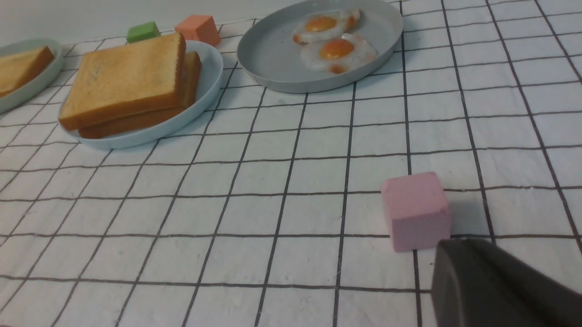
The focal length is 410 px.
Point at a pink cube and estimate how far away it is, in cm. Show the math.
Pixel: (417, 211)
Edges: (410, 175), (423, 248)
Span in the image = √((423 - 410)² + (248 - 175)²) = 74 px
Real span ≈ 4.7 cm
Distance from the camera = focal length · real span / span in the image = 410 · 4.7 / 74 = 26.0 cm
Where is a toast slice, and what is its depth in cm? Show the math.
Pixel: (126, 85)
Edges: (69, 94), (181, 68)
Span in the image = √((181 - 69)² + (94 - 68)²) = 115 px
Real span ≈ 11.9 cm
Distance from the camera = focal length · real span / span in the image = 410 · 11.9 / 115 = 42.4 cm
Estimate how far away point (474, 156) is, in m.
0.32
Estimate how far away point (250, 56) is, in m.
0.48
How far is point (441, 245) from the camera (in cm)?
10.4
